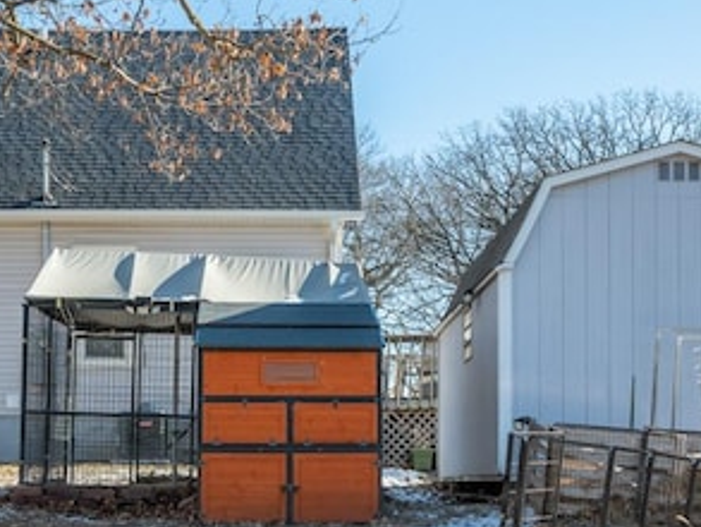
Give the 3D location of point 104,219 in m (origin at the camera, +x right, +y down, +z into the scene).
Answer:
(-3.37, -0.60, 17.87)

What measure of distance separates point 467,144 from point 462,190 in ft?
7.53

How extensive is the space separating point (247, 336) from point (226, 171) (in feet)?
24.7

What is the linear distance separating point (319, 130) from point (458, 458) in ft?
19.8

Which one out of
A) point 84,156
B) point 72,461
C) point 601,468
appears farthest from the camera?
point 84,156

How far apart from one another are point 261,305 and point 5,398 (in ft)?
23.6

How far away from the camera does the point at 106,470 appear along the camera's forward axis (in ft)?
44.7

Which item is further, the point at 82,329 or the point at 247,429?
the point at 82,329

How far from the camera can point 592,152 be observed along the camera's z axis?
40.1 metres

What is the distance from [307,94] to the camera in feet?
66.7

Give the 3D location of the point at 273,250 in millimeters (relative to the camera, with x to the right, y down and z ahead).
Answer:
(-1056, -179, 18044)

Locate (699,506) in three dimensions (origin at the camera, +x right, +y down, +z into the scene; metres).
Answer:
(2.93, 2.04, 11.05)

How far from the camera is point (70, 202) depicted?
17894mm

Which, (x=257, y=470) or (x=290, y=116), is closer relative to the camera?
(x=257, y=470)

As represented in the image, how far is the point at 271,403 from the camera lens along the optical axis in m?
11.4

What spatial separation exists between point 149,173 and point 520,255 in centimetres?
694

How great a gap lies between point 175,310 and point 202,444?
2276 mm

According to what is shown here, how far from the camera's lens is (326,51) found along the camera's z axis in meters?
11.6

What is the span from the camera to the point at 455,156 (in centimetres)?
3880

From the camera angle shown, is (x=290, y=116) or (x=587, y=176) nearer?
(x=587, y=176)

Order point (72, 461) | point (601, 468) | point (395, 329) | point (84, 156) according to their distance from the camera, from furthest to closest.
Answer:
point (395, 329), point (84, 156), point (72, 461), point (601, 468)

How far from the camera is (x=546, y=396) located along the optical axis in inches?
529

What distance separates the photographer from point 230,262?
13.7m
